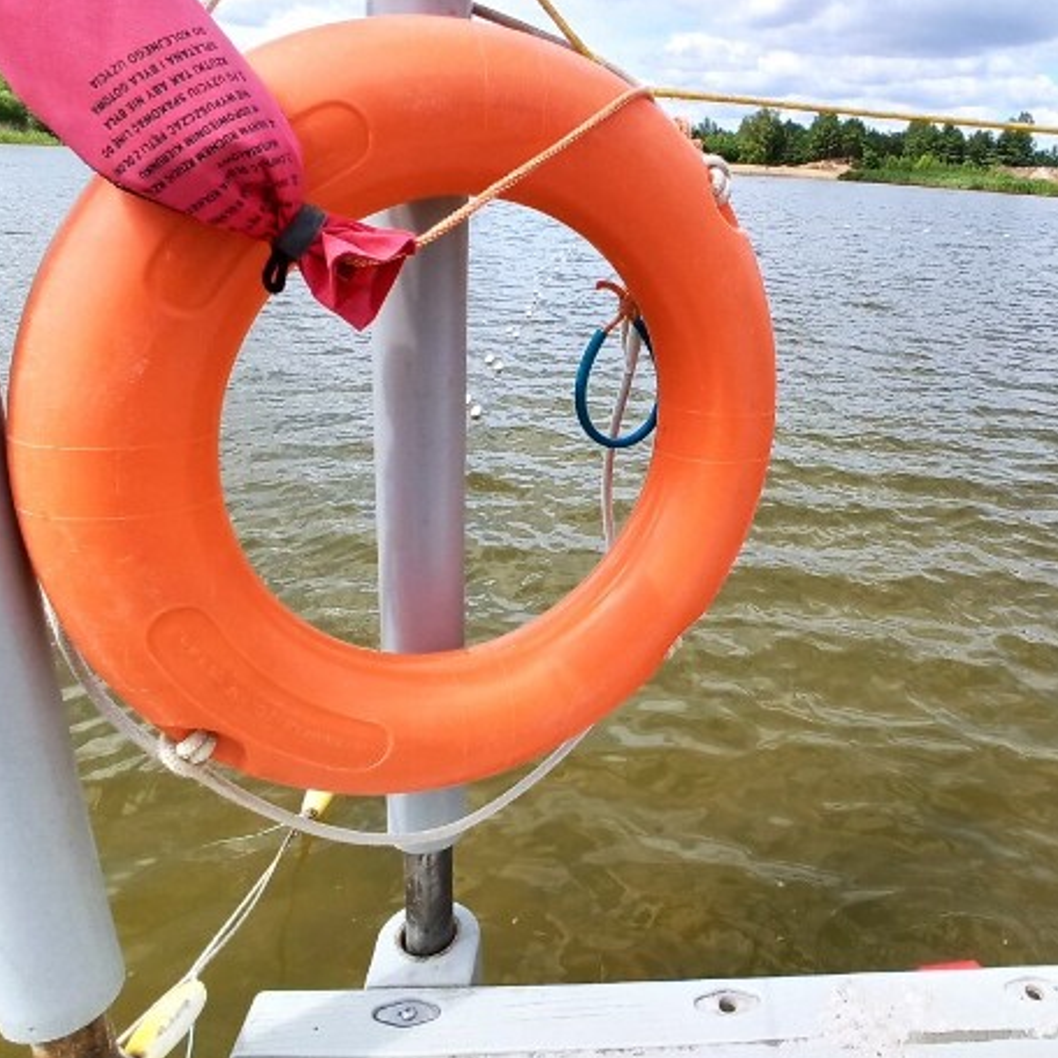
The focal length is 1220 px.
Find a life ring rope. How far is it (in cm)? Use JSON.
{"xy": [235, 794], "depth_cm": 115.8}
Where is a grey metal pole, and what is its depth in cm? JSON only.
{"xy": [421, 328], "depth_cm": 121.5}
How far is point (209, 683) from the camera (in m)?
1.072
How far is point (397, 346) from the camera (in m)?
1.222
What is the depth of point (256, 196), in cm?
90.5
